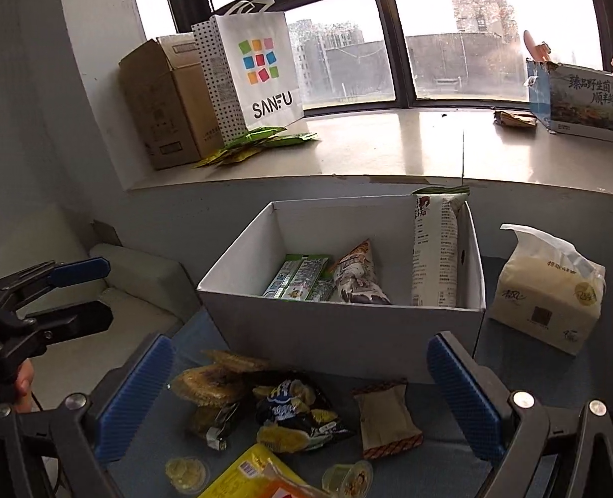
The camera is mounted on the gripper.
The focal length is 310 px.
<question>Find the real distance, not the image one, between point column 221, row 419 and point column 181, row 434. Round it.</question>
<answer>Approximately 7 cm.</answer>
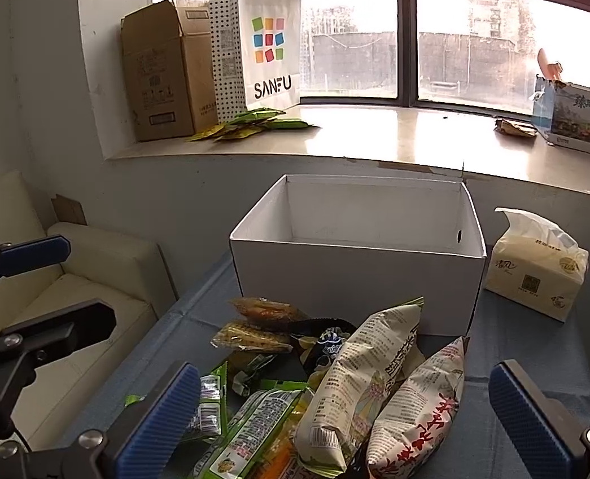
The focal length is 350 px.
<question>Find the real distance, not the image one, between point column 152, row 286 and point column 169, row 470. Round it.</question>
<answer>Approximately 75 cm.</answer>
